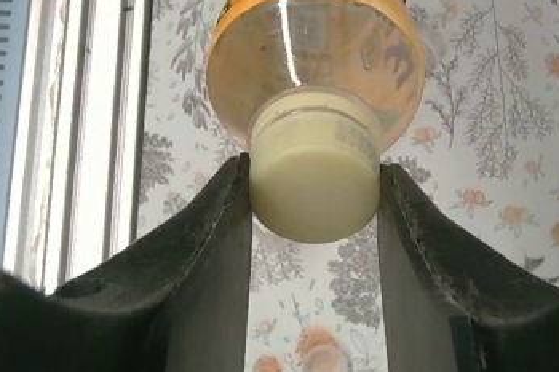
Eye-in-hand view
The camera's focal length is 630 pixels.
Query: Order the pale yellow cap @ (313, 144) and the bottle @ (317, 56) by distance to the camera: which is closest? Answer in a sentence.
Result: Of the pale yellow cap @ (313, 144) and the bottle @ (317, 56), the lower depth value goes to the pale yellow cap.
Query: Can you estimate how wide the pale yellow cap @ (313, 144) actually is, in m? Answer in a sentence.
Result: Side to side, the width of the pale yellow cap @ (313, 144) is about 0.027 meters.
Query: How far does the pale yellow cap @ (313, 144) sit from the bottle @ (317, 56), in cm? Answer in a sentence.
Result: The Euclidean distance from the bottle @ (317, 56) to the pale yellow cap @ (313, 144) measures 3.0 centimeters.
